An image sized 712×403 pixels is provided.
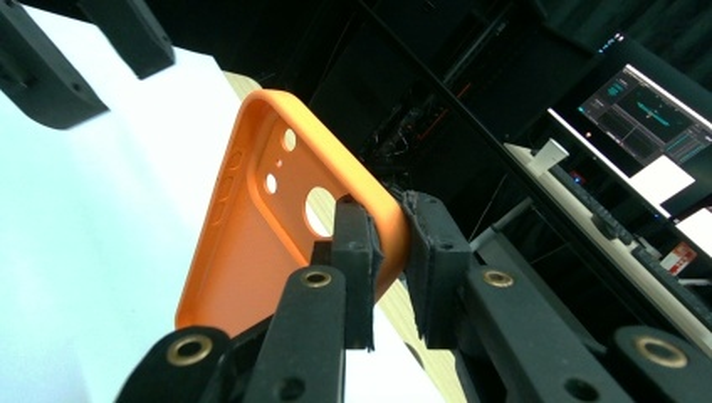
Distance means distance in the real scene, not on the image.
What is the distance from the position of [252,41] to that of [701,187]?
63.76 inches

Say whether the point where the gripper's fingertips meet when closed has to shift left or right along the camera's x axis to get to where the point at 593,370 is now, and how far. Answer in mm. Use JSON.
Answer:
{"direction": "right", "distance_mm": 21}

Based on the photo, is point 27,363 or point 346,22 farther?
point 346,22

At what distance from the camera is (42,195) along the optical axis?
284mm

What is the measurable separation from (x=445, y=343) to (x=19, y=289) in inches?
11.27

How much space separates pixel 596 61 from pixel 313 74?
1.109m

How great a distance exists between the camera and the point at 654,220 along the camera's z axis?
60.93 inches

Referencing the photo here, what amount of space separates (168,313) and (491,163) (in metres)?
1.534

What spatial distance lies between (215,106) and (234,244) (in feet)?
1.375

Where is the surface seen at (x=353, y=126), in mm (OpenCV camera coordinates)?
(-8, -336, 1663)

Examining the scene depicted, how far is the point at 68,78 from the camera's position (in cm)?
12.3

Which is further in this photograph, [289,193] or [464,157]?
[464,157]

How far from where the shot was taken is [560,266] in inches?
63.11

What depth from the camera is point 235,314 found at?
0.516 feet

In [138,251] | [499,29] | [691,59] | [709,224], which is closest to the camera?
[138,251]

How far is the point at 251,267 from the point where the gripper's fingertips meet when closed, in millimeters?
59

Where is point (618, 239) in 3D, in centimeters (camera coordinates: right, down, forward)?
(83.8, 12.3, 115.1)

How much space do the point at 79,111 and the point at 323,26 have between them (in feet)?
4.923

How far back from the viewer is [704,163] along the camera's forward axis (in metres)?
1.163

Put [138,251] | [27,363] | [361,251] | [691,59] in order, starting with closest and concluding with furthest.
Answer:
[361,251], [27,363], [138,251], [691,59]

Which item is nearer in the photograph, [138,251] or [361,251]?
[361,251]

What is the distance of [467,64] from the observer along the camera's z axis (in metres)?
1.891

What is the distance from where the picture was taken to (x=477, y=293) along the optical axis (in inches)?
2.48

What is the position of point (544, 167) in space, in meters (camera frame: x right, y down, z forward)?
(0.605, -0.107, 1.159)

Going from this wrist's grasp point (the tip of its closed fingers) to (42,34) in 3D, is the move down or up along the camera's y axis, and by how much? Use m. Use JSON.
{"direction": "up", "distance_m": 0.061}

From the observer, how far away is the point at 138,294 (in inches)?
10.89

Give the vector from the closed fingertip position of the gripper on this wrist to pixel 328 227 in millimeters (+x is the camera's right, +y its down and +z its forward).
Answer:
(-46, 30, 392)
